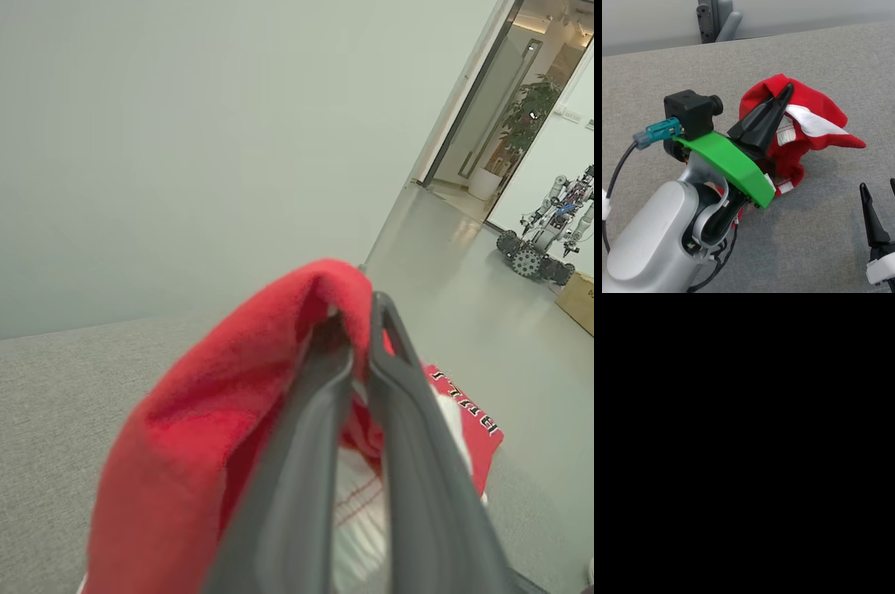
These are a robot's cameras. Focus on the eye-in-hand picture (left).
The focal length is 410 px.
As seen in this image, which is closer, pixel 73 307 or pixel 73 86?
pixel 73 86

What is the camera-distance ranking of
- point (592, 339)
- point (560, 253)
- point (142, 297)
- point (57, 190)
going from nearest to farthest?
1. point (57, 190)
2. point (142, 297)
3. point (592, 339)
4. point (560, 253)

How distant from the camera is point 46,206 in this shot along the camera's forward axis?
0.614m

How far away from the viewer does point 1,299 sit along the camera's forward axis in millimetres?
659

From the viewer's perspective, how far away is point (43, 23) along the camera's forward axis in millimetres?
480

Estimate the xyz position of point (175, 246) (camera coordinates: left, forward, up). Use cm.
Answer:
(22.9, 79.6, 9.7)

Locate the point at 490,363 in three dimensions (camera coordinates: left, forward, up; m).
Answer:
(-0.879, 1.742, -0.304)

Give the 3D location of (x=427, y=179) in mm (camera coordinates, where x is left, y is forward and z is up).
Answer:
(-1597, 4713, 1429)

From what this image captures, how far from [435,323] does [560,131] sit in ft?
7.978

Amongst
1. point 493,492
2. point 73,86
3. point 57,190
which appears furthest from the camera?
point 57,190

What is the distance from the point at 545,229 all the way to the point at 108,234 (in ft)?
11.682

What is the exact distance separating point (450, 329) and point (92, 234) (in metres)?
1.640

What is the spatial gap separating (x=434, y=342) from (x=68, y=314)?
141.3 centimetres

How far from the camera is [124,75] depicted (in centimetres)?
56.3

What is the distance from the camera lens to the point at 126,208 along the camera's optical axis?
2.253ft

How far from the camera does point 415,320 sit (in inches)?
72.17

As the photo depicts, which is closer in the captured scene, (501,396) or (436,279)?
(501,396)

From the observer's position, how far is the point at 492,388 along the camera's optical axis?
1576 millimetres

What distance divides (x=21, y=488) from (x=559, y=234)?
3855 mm

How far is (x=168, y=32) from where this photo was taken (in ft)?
1.839

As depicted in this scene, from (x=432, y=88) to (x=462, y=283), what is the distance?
5.722 ft

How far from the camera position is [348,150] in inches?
36.28

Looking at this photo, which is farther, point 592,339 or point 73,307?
point 592,339
